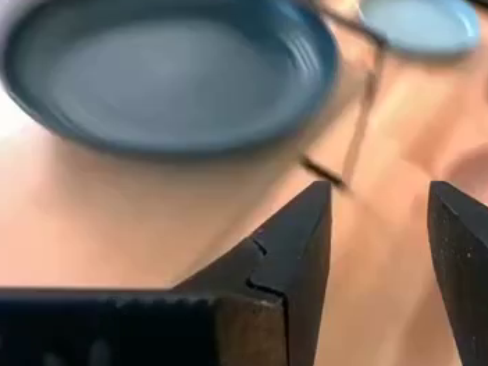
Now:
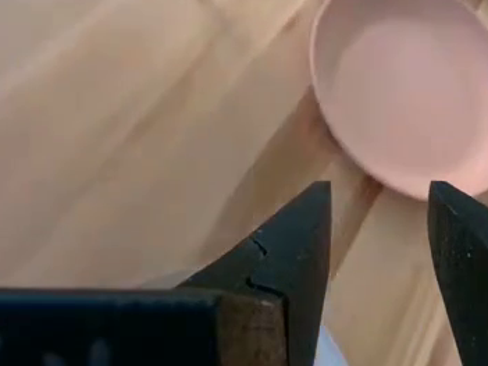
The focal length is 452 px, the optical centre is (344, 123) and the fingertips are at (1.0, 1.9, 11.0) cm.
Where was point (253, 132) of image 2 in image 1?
[405, 294]
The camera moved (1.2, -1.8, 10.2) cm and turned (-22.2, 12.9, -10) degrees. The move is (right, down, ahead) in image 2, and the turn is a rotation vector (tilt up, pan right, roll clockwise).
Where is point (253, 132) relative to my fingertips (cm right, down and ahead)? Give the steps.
In image 1: (405, 294)
Lens distortion: small
Corrected for the turn = (405, 294) rotated by (22.2, -12.9, 10) degrees = (288, 110)
Shift in x = 288 - 253 = 35 px
Pixels from centre = 288 - 344 = -56 px
Depth = (focal length * move right - pixels from centre * move ahead) / shift = (452 * 1.2 - (-56) * 10.2) / 35 = (542.4 - (-571.2)) / 35 = 1113.6 / 35 = 31.8 cm
Right of the camera = (x - centre x) * depth / focal length = (253 - 344) * 31.8 / 452 = -6.4 cm
Down from the camera = (y - centre y) * depth / focal length = (132 - 123) * 31.8 / 452 = 0.6 cm
Offset = (right, down, depth) - fingertips = (-6.4, 0.6, 31.8) - (1.0, 1.9, 11.0) = (-7.4, -1.3, 20.8) cm
Would the fingertips close on that exact spot? no
